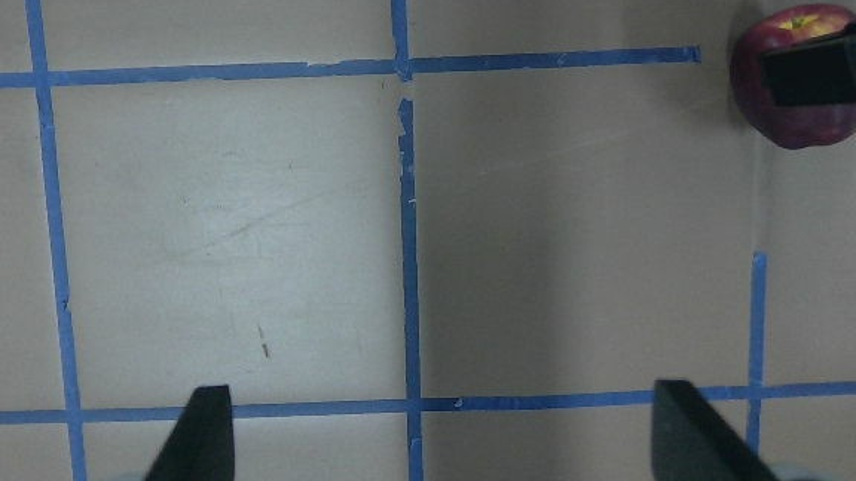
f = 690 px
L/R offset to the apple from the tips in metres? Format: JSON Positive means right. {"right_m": 0.227}
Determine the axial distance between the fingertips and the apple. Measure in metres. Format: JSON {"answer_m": 0.254}
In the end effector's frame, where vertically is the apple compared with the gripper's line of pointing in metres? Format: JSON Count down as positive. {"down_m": -0.044}
